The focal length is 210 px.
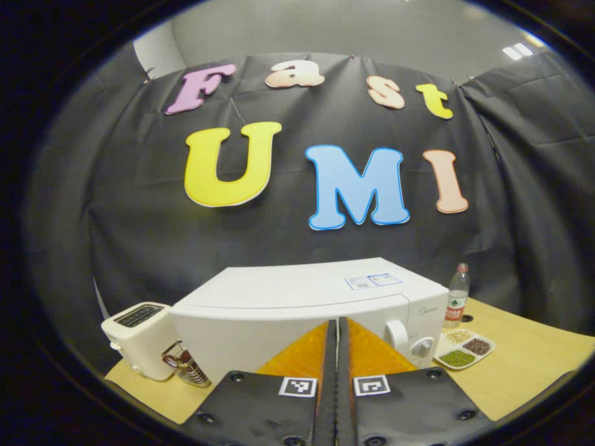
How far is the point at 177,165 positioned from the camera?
2.001ft

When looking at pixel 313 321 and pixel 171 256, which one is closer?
pixel 313 321

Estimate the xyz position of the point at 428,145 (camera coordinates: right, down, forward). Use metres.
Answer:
(0.539, -0.383, 0.686)

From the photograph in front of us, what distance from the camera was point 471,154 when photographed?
0.689 meters

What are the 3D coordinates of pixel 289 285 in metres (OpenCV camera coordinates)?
(-0.017, 0.129, 0.364)

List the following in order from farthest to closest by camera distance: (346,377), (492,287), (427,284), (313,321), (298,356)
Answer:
(492,287) → (427,284) → (313,321) → (298,356) → (346,377)

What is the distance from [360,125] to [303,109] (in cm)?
22.9

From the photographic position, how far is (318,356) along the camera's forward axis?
0.093m

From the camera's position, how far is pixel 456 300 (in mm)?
405

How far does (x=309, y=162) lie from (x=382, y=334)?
583mm

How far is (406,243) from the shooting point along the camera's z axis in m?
0.647

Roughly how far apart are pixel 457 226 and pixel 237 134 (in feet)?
3.049

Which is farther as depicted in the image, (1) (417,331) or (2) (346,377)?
(1) (417,331)

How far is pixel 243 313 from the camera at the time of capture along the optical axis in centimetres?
24.4

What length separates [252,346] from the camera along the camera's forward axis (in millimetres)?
233

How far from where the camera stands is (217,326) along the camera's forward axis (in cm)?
23.2

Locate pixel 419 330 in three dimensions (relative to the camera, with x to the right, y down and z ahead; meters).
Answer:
(0.177, 0.189, 0.233)

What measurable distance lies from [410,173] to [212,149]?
719 mm

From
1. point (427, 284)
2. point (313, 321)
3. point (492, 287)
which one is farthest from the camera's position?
point (492, 287)

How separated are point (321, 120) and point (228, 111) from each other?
36.5 cm

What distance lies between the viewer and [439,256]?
0.634m

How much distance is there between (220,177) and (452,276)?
0.948m

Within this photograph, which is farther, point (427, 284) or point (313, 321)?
point (427, 284)
